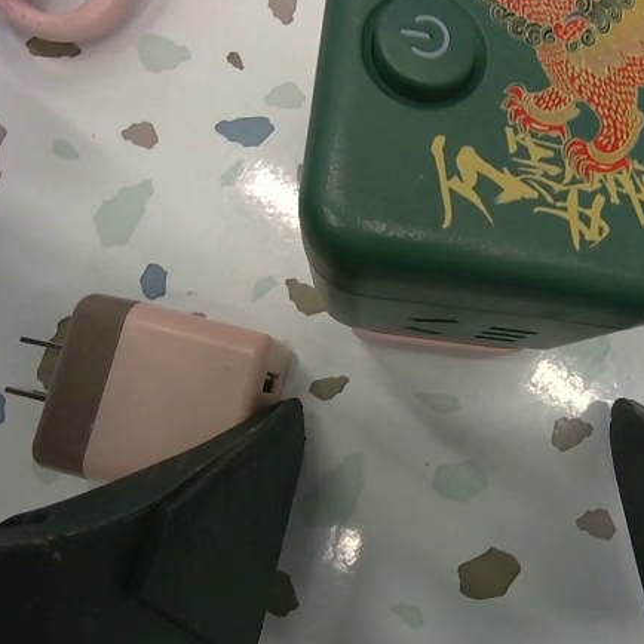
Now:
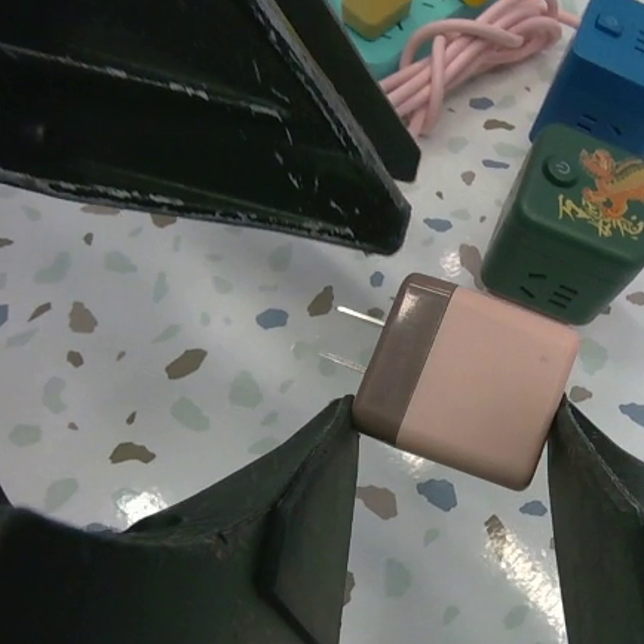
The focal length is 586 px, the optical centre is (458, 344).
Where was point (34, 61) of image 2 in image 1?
moved
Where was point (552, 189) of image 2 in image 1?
[408, 120]
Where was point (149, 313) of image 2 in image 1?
out of view
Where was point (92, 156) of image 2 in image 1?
out of view
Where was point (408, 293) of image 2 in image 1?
moved
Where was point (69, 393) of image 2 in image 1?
out of view
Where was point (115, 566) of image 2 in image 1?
on the gripper
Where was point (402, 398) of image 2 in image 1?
moved
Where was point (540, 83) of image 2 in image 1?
out of view
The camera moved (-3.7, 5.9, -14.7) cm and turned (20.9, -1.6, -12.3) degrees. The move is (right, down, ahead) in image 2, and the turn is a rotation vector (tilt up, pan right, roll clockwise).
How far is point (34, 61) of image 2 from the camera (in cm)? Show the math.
Same point in image 1: it moved, so can't triangulate
Depth ≈ 10.6 cm
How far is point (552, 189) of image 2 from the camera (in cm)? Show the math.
Same point in image 1: (408, 120)
Lens distortion: small
With the camera's turn undone = (408, 120) rotated by (-20.9, 1.6, 12.3) degrees = (451, 339)
Shift in y = 339 - 189 = 150 px
Pixels from centre = 339 - 344 = -5 px
Depth = (focal length · move down - pixels from centre · move ahead) / shift = (586 · 5.9 - (-5) · (-14.7)) / 150 = (3457.4 - 73.5) / 150 = 3383.9 / 150 = 22.6 cm
